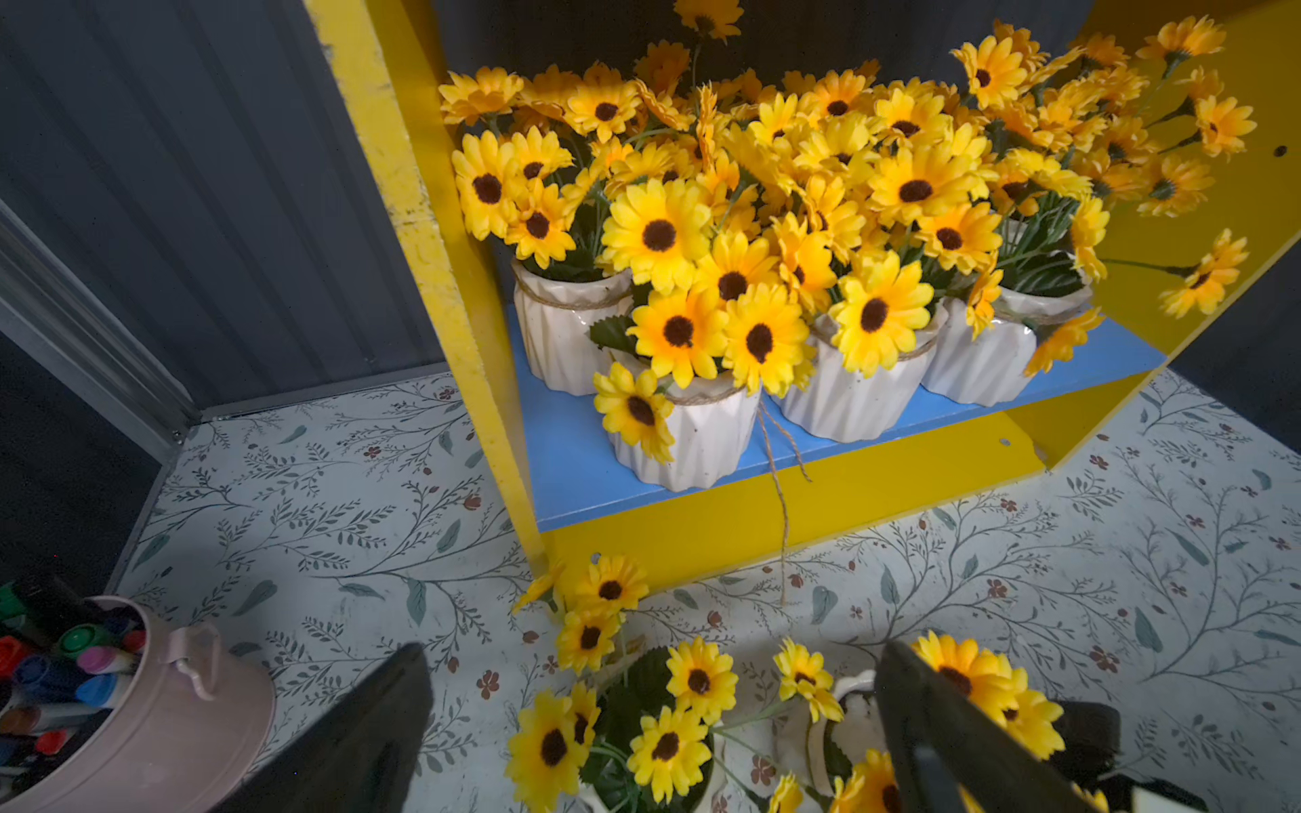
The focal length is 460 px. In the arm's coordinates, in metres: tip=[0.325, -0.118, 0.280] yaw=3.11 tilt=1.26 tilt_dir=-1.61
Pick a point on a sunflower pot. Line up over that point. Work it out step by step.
Sunflower pot: at (973, 374)
Going straight down, the gripper lands at: (645, 784)
Offset right in the image: about 0.211 m
Offset up in the image: about 0.192 m
Image right, in the arm's axes = (cos(yaw), sin(yaw)) = (cos(3.11), sin(3.11)) = (-1.000, 0.032)
Image up, in the arm's axes = (-sin(yaw), cos(yaw)) = (-0.032, -1.000)
Move = offset right * image right + offset up * image up = 0.211 * (-1.000, 0.032) + 0.192 * (-0.032, -1.000) = (-0.217, -0.185) m
Target = tip + move = (0.325, -0.118) + (-0.217, -0.185) = (0.108, -0.303) m
Distance to move = sqrt((-0.217)^2 + (-0.185)^2) = 0.285 m
Lined up before the move (within 0.02 m)? 0.285 >= 0.02, so no
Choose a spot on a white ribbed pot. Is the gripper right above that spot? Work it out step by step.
White ribbed pot: at (558, 309)
Going straight down, the gripper lands at: (645, 784)
Offset right in the image: about -0.054 m
Offset up in the image: about 0.197 m
Image right, in the arm's axes = (cos(yaw), sin(yaw)) = (cos(3.11), sin(3.11)) = (-1.000, 0.032)
Image up, in the arm's axes = (-sin(yaw), cos(yaw)) = (-0.032, -1.000)
Move = offset right * image right + offset up * image up = -0.054 * (-1.000, 0.032) + 0.197 * (-0.032, -1.000) = (0.048, -0.199) m
Target = tip + move = (0.325, -0.118) + (0.048, -0.199) = (0.373, -0.317) m
Distance to move = sqrt(0.048^2 + (-0.199)^2) = 0.205 m
Lined up (within 0.02 m)? 0.205 >= 0.02, so no
